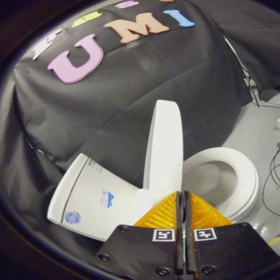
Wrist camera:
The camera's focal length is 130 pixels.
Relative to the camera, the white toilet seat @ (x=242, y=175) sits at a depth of 25.2 centimeters.
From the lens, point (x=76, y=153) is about 66.7 centimeters away.
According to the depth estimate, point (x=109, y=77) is 59.2 centimeters from the camera.
